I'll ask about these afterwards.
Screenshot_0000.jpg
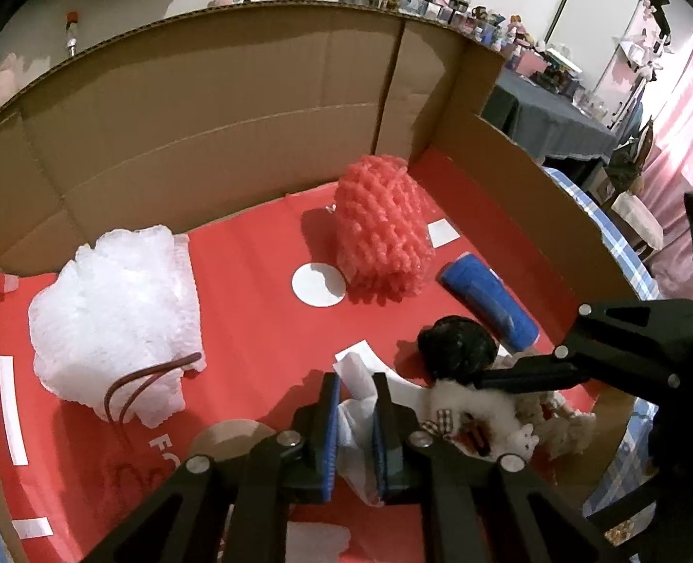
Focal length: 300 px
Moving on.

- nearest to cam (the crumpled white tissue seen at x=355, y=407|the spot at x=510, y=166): The crumpled white tissue seen at x=355, y=407.
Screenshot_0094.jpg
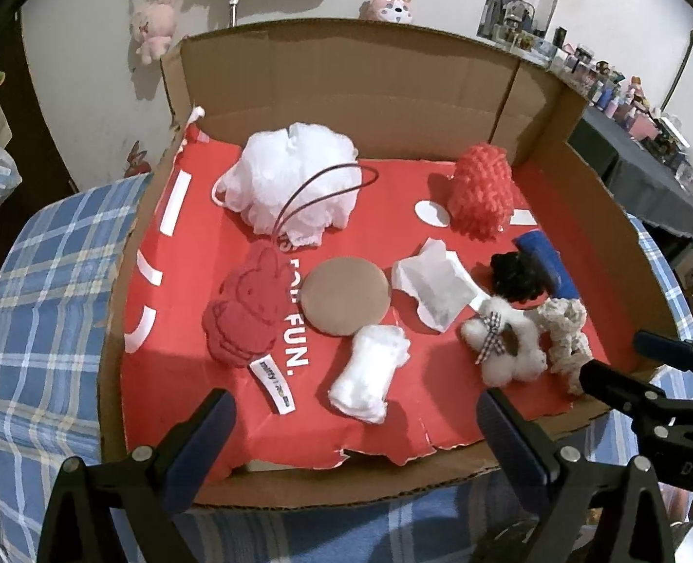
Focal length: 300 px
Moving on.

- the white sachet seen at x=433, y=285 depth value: 178 mm.
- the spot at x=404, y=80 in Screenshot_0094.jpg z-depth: 206 mm.
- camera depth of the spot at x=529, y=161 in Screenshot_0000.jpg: 171 mm.
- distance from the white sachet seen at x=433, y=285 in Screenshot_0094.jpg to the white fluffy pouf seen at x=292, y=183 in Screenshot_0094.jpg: 105 mm.
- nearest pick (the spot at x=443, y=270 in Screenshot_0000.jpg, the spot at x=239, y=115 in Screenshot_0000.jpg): The spot at x=239, y=115 in Screenshot_0000.jpg.
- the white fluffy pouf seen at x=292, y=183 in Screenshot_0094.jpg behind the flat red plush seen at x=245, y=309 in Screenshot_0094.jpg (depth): 24 mm.
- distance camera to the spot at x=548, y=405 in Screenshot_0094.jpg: 150 mm.
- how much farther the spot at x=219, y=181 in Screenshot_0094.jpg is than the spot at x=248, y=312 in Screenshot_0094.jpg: 58 mm.
